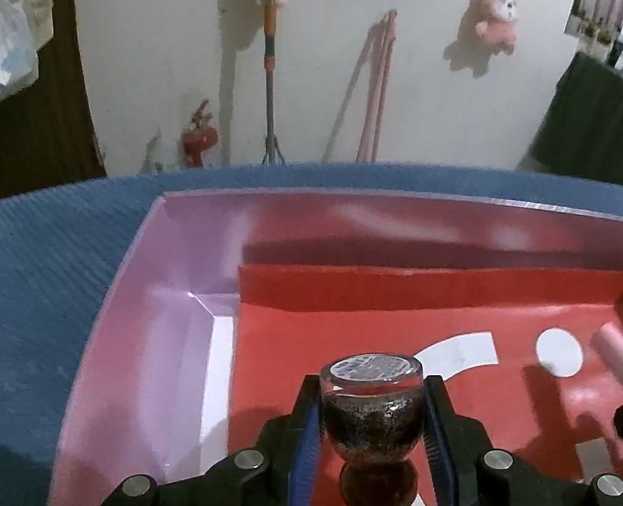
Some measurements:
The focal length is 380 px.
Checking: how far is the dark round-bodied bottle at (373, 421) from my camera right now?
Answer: About 9.3 cm.
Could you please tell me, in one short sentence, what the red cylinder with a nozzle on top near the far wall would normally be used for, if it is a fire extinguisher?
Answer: A fire extinguisher is normally used to put out small fires.
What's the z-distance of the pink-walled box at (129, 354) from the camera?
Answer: About 13.2 cm.
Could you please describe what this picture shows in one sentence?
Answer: A black gripper holds a small, shiny container with dark contents over a pink-walled box with a red surface inside, which rests on blue fabric in front of a pale wall.
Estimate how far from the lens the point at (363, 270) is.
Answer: About 18.5 cm.
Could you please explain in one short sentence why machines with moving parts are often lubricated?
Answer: Lubrication reduces friction and wear between the moving parts.
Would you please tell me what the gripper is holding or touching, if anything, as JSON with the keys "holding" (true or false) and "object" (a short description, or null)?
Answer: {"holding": true, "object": "small shiny rounded container with dark contents"}
